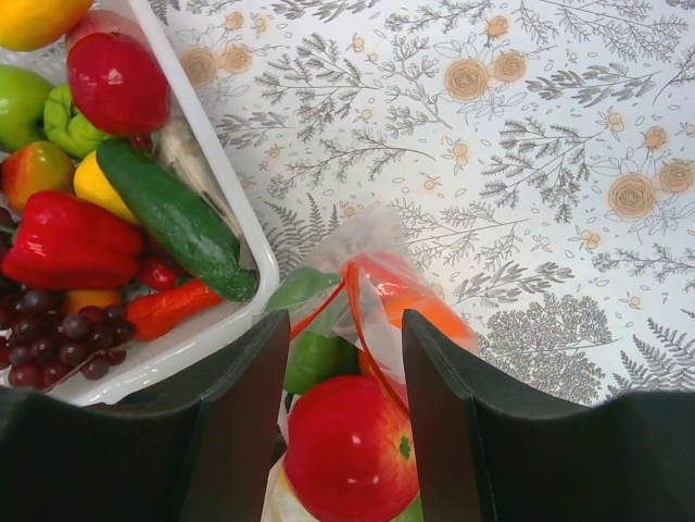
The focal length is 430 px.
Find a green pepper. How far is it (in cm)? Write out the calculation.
Position in the image: (68, 129)
Endpoints: (48, 99), (89, 152)
Size in pixels = sqrt((89 - 48)^2 + (152 - 99)^2) = 67 px
True size ≈ 5.8 cm
Distance = focal length * true size / size in pixels = 430 * 5.8 / 67 = 37.2 cm
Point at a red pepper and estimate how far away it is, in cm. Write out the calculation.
Position in the image: (71, 245)
Endpoints: (59, 289), (94, 205)
Size in pixels = sqrt((94 - 59)^2 + (289 - 205)^2) = 91 px
True size ≈ 7.3 cm
Distance = focal length * true size / size in pixels = 430 * 7.3 / 91 = 34.5 cm
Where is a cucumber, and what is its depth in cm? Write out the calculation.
Position in the image: (169, 211)
Endpoints: (100, 142), (254, 292)
Size in pixels = sqrt((254 - 100)^2 + (292 - 142)^2) = 215 px
True size ≈ 16.9 cm
Distance = focal length * true size / size in pixels = 430 * 16.9 / 215 = 33.8 cm
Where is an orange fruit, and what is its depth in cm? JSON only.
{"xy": [33, 24], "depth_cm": 31.6}
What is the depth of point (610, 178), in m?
0.379
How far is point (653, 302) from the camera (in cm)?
37.5
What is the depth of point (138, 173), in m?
0.317
